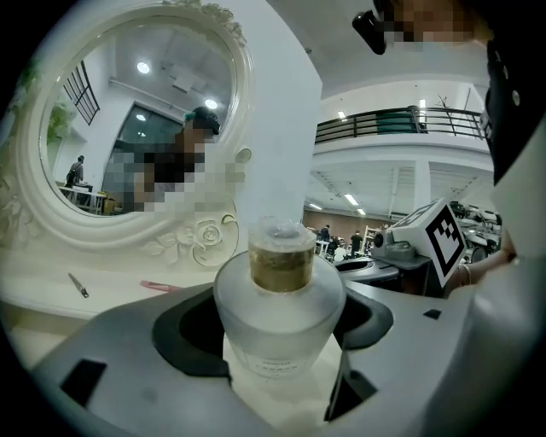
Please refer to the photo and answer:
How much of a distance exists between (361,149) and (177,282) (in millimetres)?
2928

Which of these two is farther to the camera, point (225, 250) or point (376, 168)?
point (376, 168)

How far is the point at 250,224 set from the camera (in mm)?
412

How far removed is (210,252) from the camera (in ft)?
0.922

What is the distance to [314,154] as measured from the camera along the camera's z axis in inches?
106.84

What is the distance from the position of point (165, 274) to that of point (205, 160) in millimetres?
249

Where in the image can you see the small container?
(279, 299)

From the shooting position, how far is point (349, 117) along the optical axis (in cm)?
229.5

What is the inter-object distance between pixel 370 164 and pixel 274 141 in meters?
2.569

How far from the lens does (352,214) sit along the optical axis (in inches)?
183.51

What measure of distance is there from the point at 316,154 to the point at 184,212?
10.004ft

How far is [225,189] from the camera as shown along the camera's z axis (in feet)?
0.946

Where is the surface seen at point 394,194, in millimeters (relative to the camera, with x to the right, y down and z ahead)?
(3491, -713, 2962)

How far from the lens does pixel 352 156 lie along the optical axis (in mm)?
2136

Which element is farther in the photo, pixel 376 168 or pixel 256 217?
pixel 376 168

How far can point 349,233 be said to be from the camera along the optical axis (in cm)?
472.6

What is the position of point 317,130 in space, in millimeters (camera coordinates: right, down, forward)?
(1082, -2269, 2848)

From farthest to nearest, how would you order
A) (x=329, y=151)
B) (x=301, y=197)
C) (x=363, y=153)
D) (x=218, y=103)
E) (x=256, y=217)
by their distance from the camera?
1. (x=329, y=151)
2. (x=363, y=153)
3. (x=301, y=197)
4. (x=256, y=217)
5. (x=218, y=103)
